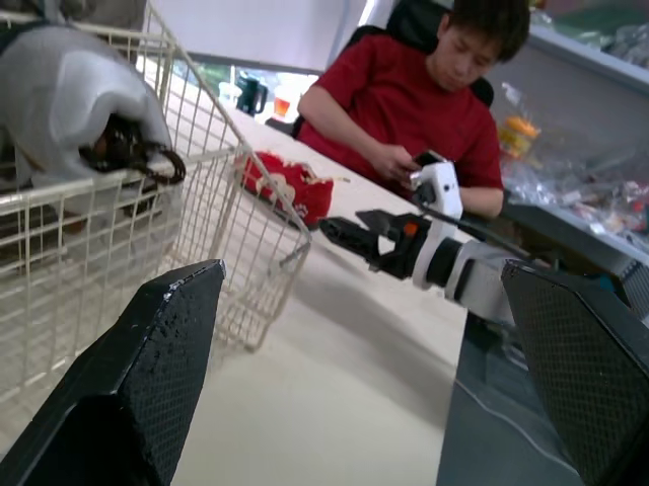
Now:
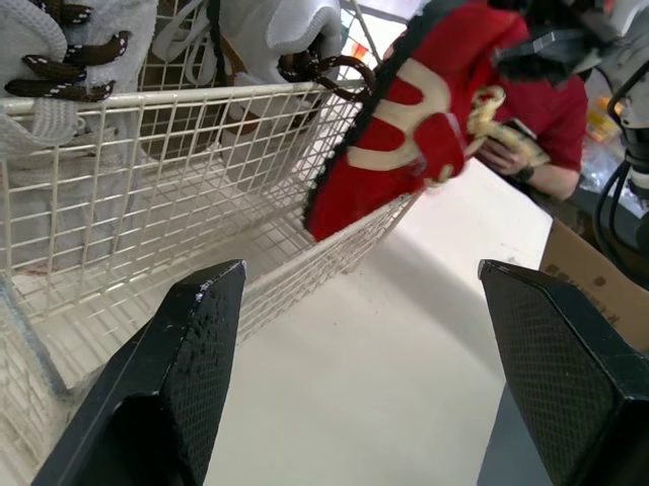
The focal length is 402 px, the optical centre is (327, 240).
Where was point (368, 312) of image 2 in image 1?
[278, 395]
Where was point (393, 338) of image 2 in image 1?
[310, 420]
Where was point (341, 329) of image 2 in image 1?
[244, 425]
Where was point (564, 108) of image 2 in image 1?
[475, 133]
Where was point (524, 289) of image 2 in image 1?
on the gripper
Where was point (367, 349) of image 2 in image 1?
[277, 443]
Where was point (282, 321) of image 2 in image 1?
hidden
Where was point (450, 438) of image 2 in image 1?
out of view
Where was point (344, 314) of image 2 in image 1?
[248, 405]
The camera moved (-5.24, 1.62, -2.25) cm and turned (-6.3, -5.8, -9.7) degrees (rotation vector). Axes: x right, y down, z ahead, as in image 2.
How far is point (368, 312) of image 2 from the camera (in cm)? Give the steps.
Match in image 1: (278, 395)
Lens distortion: small
Corrected for the turn = (278, 395) rotated by (6.3, 5.8, 9.7) degrees = (299, 338)
Parallax in x = 299 - 368 = -69 px
Pixels from centre = 299 - 327 = -28 px
Depth = (focal length * move right - pixels from centre * move ahead) / parallax = (402 * (-5.24) - (-28) * (-2.25)) / (-69) = (-2106.48 - 63) / (-69) = -2169.48 / (-69) = 31.4 cm
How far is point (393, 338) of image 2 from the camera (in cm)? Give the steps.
Match in image 1: (310, 420)
Lens distortion: small
Corrected for the turn = (310, 420) rotated by (6.3, 5.8, 9.7) degrees = (325, 367)
Parallax in x = 325 - 393 = -68 px
Pixels from centre = 325 - 327 = -2 px
Depth = (focal length * move right - pixels from centre * move ahead) / parallax = (402 * (-5.24) - (-2) * (-2.25)) / (-68) = (-2106.48 - 4.5) / (-68) = -2110.98 / (-68) = 31.0 cm
